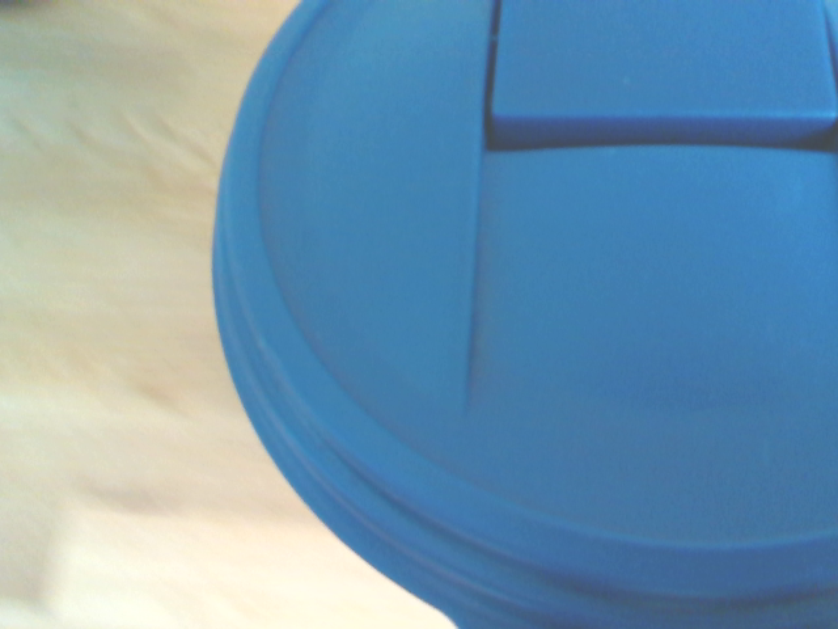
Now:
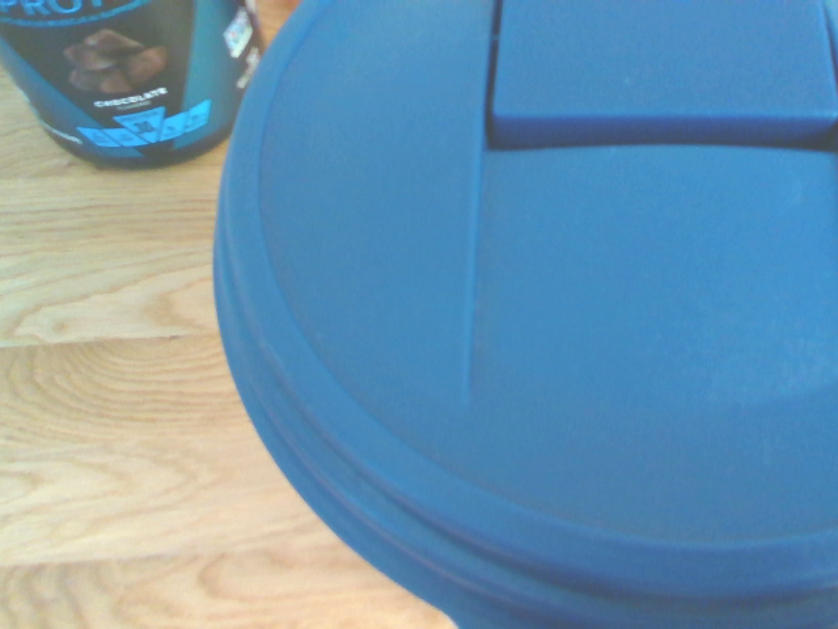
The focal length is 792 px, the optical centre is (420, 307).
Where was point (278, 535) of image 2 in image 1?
out of view
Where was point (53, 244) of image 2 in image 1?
out of view
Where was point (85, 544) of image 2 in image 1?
out of view
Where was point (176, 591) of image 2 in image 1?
out of view
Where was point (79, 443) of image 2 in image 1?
out of view
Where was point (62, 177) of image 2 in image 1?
out of view
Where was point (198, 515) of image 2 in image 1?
out of view
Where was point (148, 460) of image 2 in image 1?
out of view
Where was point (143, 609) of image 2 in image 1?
out of view
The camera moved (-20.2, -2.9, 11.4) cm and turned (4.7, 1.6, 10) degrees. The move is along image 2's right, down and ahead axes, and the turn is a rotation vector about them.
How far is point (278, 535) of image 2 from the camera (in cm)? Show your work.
In image 1: out of view, so can't triangulate
Estimated depth ≈ 33.0 cm
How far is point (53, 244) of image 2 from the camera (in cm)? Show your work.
In image 1: out of view, so can't triangulate
Estimated depth ≈ 40.6 cm
